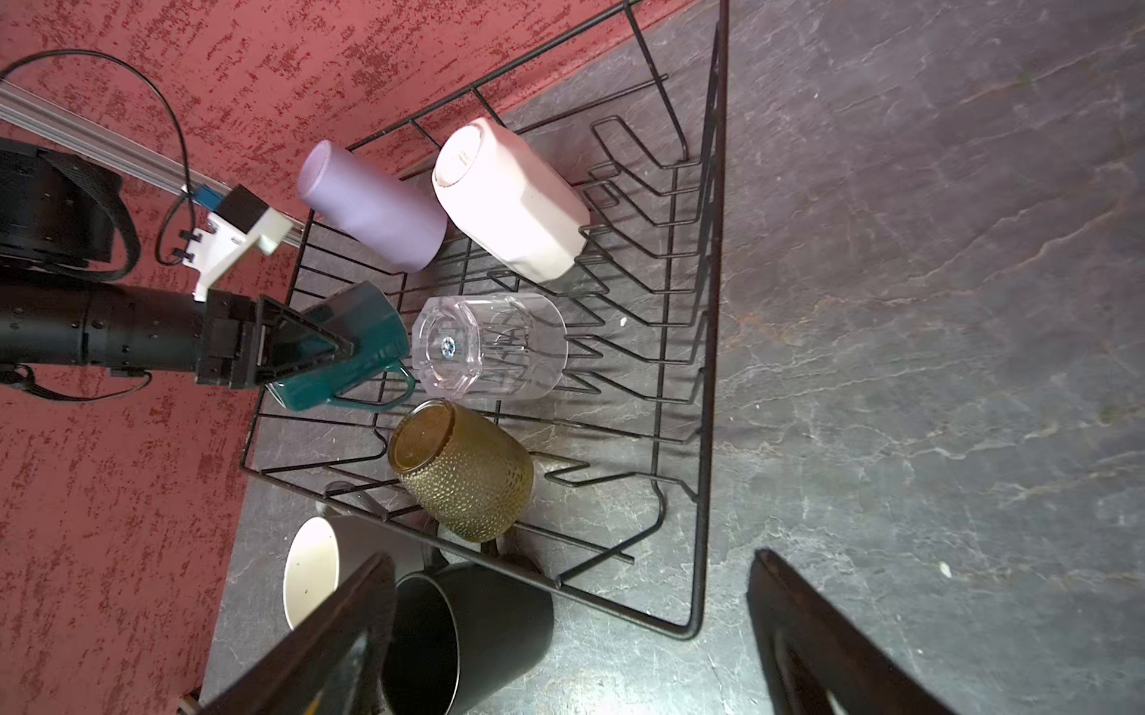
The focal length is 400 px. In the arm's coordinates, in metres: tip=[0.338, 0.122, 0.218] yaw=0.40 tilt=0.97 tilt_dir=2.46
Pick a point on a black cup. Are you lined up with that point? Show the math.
Black cup: pixel (478, 625)
Going straight down, the gripper lands at: (685, 544)
Gap right in the picture: about -0.147 m
Gap up in the picture: about -0.052 m
Picture right, in the arm's axes = (cos(yaw), sin(yaw)) = (cos(0.40), sin(0.40)) = (0.921, 0.389)
Picture up, in the arm's axes = (-sin(yaw), cos(yaw)) = (-0.389, 0.921)
Move = gap right * picture right + gap up * picture up = -0.147 * (0.921, 0.389) + (-0.052) * (-0.389, 0.921) = (-0.115, -0.105) m
Goal = tip + move = (0.338, 0.122) + (-0.115, -0.105) = (0.223, 0.017) m
Distance to move = sqrt((-0.115)^2 + (-0.105)^2) = 0.156 m
Lined up (within 0.02 m)? 0.156 >= 0.02, so no
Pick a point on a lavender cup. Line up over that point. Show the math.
Lavender cup: pixel (371, 208)
Going straight down, the gripper lands at: (685, 544)
Gap right in the picture: about -0.284 m
Gap up in the picture: about 0.278 m
Picture right, in the arm's axes = (cos(yaw), sin(yaw)) = (cos(0.40), sin(0.40)) = (0.921, 0.389)
Picture up, in the arm's axes = (-sin(yaw), cos(yaw)) = (-0.389, 0.921)
Move = gap right * picture right + gap up * picture up = -0.284 * (0.921, 0.389) + 0.278 * (-0.389, 0.921) = (-0.370, 0.146) m
Goal = tip + move = (0.338, 0.122) + (-0.370, 0.146) = (-0.032, 0.268) m
Distance to move = sqrt((-0.370)^2 + 0.146^2) = 0.398 m
Lined up before the move (within 0.02 m)? 0.398 >= 0.02, so no
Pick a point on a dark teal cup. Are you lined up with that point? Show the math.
Dark teal cup: pixel (365, 346)
Going straight down, the gripper lands at: (685, 544)
Gap right in the picture: about -0.281 m
Gap up in the picture: about 0.143 m
Picture right, in the arm's axes = (cos(yaw), sin(yaw)) = (cos(0.40), sin(0.40)) = (0.921, 0.389)
Picture up, in the arm's axes = (-sin(yaw), cos(yaw)) = (-0.389, 0.921)
Move = gap right * picture right + gap up * picture up = -0.281 * (0.921, 0.389) + 0.143 * (-0.389, 0.921) = (-0.314, 0.022) m
Goal = tip + move = (0.338, 0.122) + (-0.314, 0.022) = (0.024, 0.144) m
Distance to move = sqrt((-0.314)^2 + 0.022^2) = 0.315 m
Lined up (within 0.02 m)? 0.315 >= 0.02, so no
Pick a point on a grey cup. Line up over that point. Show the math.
Grey cup: pixel (312, 562)
Going straight down, the gripper lands at: (685, 544)
Gap right in the picture: about -0.341 m
Gap up in the picture: about -0.028 m
Picture right, in the arm's axes = (cos(yaw), sin(yaw)) = (cos(0.40), sin(0.40)) = (0.921, 0.389)
Picture up, in the arm's axes = (-sin(yaw), cos(yaw)) = (-0.389, 0.921)
Move = gap right * picture right + gap up * picture up = -0.341 * (0.921, 0.389) + (-0.028) * (-0.389, 0.921) = (-0.303, -0.158) m
Goal = tip + move = (0.338, 0.122) + (-0.303, -0.158) = (0.035, -0.036) m
Distance to move = sqrt((-0.303)^2 + (-0.158)^2) = 0.342 m
Lined up before the move (within 0.02 m)? 0.342 >= 0.02, so no
